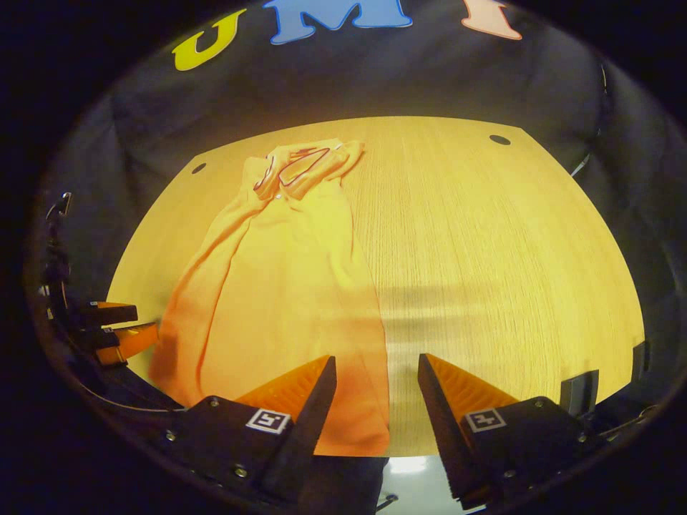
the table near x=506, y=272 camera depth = 7.6 inches
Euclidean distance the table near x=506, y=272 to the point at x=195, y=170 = 32.5 inches
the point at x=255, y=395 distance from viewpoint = 3.6 inches
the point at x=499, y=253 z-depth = 8.2 inches
